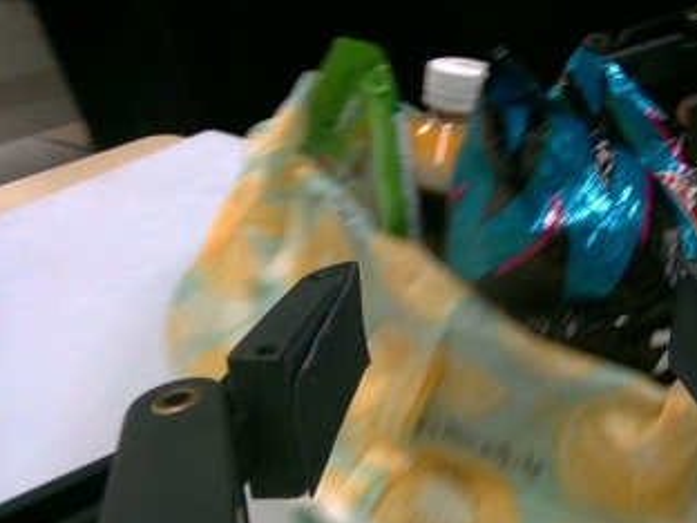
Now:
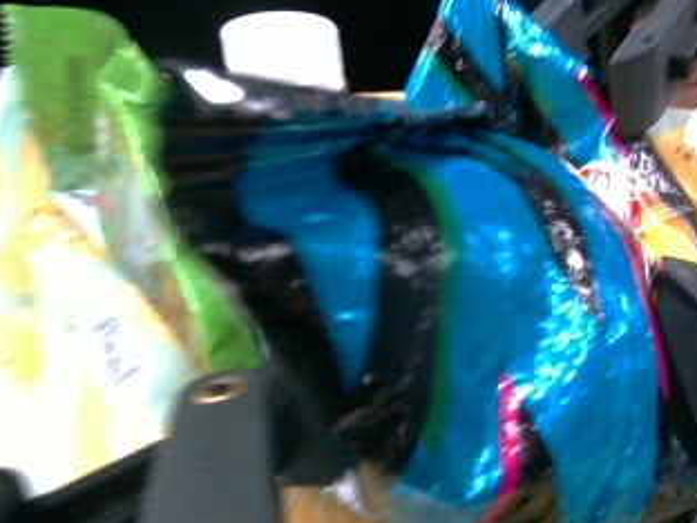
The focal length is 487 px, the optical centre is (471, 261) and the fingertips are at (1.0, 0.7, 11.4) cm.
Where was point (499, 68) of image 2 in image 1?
[597, 103]
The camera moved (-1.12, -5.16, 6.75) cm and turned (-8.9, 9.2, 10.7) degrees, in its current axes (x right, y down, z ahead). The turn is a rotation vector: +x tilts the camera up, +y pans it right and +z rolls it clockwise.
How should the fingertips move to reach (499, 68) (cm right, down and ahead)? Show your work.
Same point in image 1: (597, 103)
Lens distortion: small
Corrected for the turn = (597, 103) rotated by (8.9, -9.2, -10.7) degrees = (482, 5)
Disparity in y = 5 − 68 = -63 px
Pixels from centre = 5 − 261 = -256 px
Depth = (focal length × move down − pixels from centre × move ahead) ÷ disparity = (487 × (-5.16) − (-256) × 6.75) ÷ (-63) = (-2512.92 − (-1728)) ÷ (-63) = -784.92 ÷ (-63) = 12.5 cm
Right of the camera = (x − centre x) × depth ÷ focal length = (499 − 471) × 12.5 ÷ 487 = 0.7 cm
Down from the camera = (y − centre y) × depth ÷ focal length = (68 − 261) × 12.5 ÷ 487 = -5.0 cm
Offset = (right, down, depth) − fingertips = (0.7, -5.0, 12.5) − (1.0, 0.7, 11.4) = (-0.3, -5.7, 1.1) cm
Between the fingers? no
